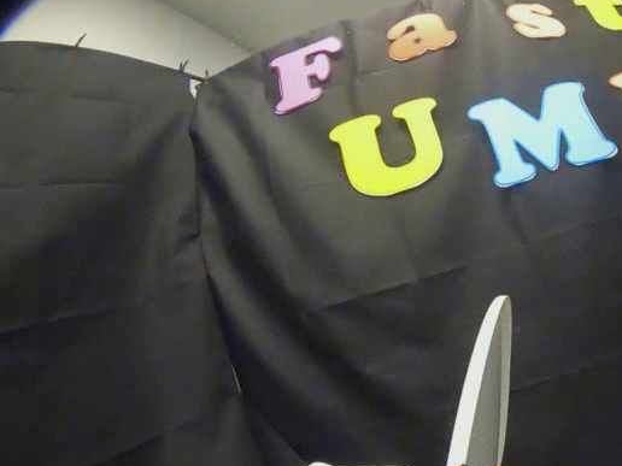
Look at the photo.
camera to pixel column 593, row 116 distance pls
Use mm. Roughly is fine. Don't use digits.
eight hundred ninety-two millimetres
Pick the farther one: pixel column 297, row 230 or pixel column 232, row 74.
pixel column 232, row 74
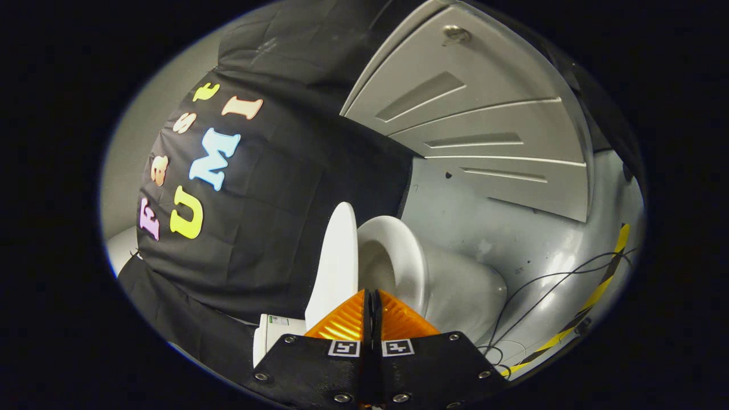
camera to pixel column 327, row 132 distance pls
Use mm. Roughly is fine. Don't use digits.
one thousand forty-five millimetres
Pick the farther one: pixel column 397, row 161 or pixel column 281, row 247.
pixel column 397, row 161
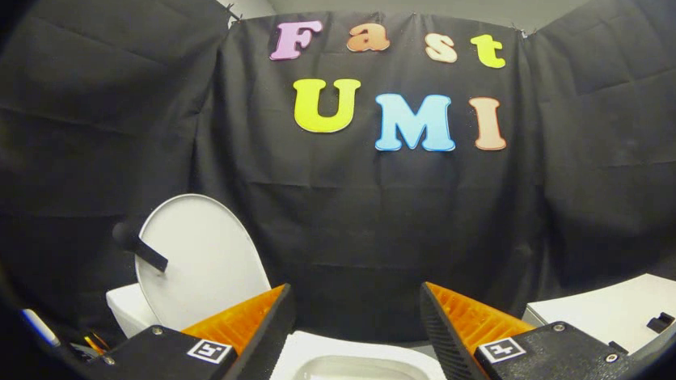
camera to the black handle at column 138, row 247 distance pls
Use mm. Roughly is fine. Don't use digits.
two hundred ninety-four millimetres
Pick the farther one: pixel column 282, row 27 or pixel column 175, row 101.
pixel column 282, row 27
